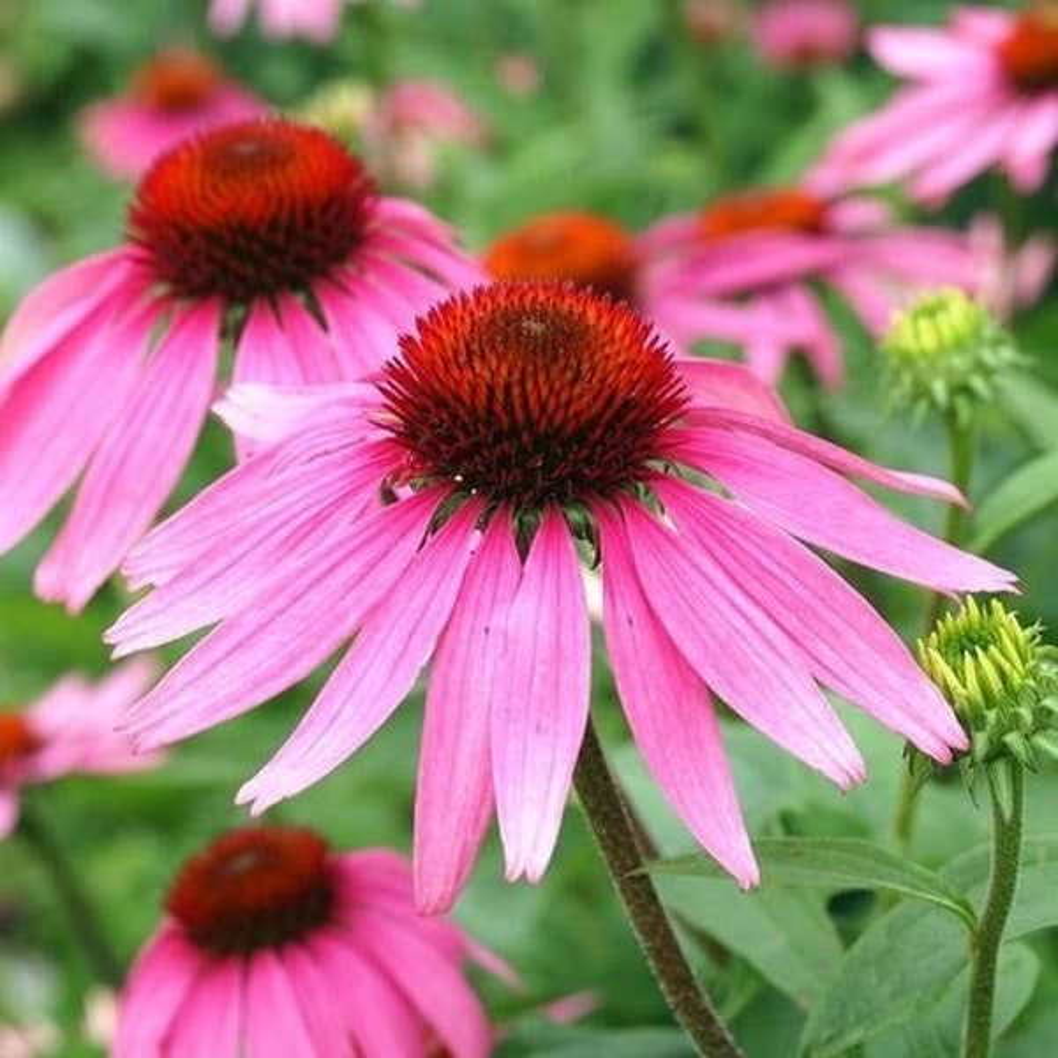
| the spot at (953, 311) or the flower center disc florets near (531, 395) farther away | the spot at (953, 311) |
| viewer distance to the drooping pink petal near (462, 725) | 387 mm |
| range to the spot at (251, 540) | 411 mm |
